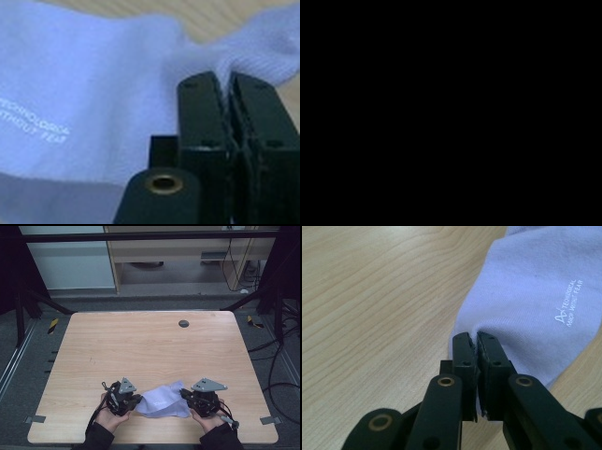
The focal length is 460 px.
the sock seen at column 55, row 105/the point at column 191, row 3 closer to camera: the sock seen at column 55, row 105
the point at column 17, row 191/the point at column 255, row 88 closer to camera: the point at column 255, row 88
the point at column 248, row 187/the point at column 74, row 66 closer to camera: the point at column 248, row 187
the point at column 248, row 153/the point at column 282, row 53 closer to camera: the point at column 248, row 153
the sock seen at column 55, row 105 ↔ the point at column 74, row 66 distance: 0.02 m
